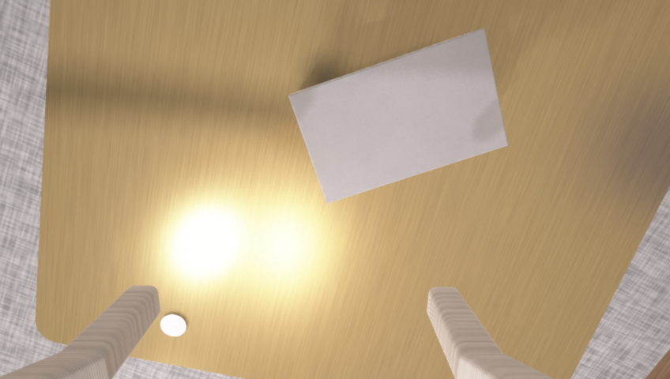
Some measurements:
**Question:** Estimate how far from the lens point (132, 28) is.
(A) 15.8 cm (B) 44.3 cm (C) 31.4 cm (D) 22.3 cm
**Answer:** D

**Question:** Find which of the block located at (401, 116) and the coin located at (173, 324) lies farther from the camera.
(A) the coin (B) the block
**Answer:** A

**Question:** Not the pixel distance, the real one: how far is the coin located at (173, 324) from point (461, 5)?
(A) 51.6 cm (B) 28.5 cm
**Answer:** B

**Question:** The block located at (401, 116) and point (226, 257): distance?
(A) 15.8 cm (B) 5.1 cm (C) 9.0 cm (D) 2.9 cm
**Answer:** A

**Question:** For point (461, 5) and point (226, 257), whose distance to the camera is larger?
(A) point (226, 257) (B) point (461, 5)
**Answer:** A

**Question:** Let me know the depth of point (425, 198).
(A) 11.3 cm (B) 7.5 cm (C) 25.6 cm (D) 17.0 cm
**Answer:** C

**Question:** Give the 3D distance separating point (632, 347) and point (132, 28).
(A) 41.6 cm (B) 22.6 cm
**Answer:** A

